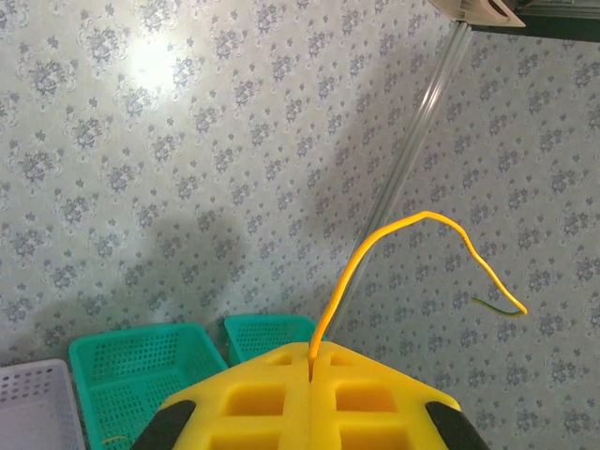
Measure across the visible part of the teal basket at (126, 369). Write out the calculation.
Physical size ≈ 25.6 cm
Opposite edges: (80, 399), (225, 365)
Size in pixels = √((225 - 80)² + (399 - 365)²) = 149 px
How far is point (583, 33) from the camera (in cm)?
68.0
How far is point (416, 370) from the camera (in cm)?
92.5
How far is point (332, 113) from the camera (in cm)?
79.9
